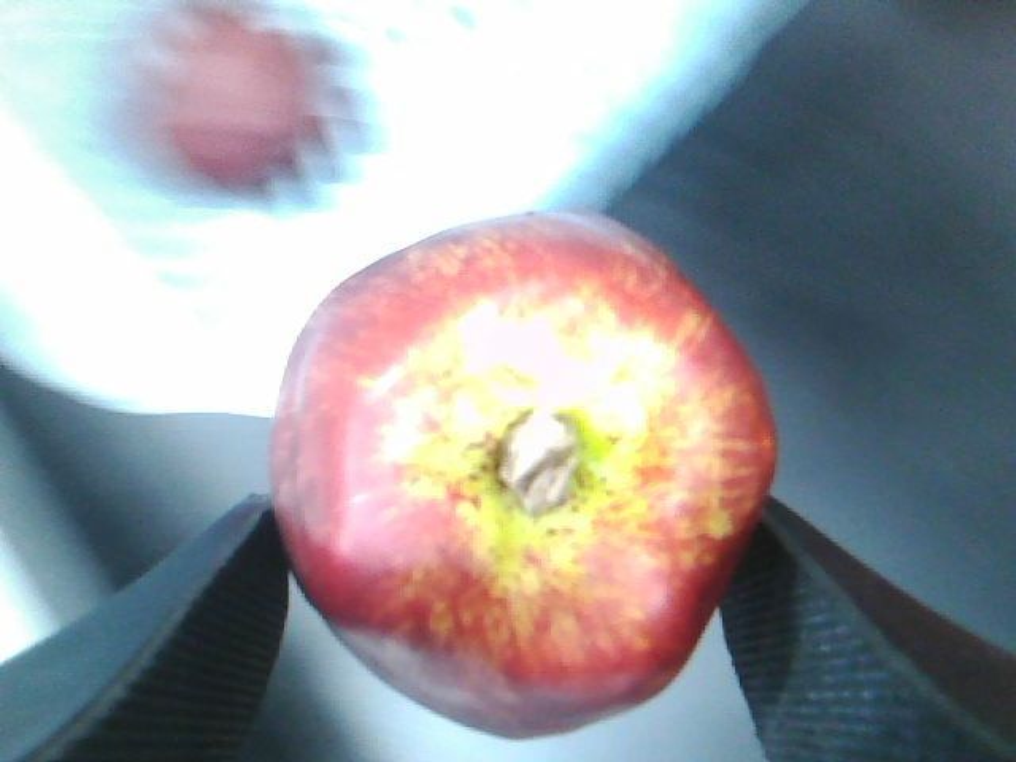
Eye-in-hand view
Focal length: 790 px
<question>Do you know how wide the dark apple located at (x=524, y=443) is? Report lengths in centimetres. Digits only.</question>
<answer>6.6</answer>
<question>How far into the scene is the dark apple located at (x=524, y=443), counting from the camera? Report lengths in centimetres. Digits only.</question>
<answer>9.8</answer>
